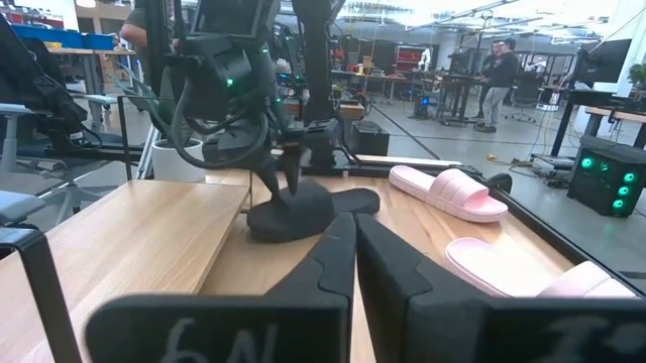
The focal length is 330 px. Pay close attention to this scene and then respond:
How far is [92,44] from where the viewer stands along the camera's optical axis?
134.96 inches

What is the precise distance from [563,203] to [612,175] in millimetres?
454

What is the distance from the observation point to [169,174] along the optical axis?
644 mm

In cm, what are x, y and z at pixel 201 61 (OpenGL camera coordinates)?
(-10.9, 10.9, -29.5)

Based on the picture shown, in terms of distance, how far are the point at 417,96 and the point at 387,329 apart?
5.017 m

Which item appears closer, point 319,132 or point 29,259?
point 29,259

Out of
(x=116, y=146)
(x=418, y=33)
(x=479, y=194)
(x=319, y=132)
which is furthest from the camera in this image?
(x=418, y=33)

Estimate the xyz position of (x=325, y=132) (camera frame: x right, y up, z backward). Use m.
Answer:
(0.004, 0.059, -0.399)

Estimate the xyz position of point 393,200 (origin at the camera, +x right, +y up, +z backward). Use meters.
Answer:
(0.139, -0.037, -0.648)

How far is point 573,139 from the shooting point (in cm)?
410.6

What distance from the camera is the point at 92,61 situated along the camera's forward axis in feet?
11.495

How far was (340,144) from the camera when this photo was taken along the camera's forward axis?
79.9 cm

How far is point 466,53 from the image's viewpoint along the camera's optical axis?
4.594 meters

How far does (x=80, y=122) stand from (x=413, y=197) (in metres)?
0.786

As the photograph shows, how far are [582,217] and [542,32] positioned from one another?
9.090ft

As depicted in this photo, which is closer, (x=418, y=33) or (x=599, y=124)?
(x=599, y=124)

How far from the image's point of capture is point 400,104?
474.6 cm

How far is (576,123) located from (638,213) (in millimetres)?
1451

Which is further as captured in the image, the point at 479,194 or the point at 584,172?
the point at 584,172

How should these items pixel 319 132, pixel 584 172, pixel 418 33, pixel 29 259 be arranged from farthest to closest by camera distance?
pixel 418 33, pixel 584 172, pixel 319 132, pixel 29 259

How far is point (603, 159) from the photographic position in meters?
3.130

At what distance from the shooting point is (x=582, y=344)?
3.6cm

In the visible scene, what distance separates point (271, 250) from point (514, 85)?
16.974 feet
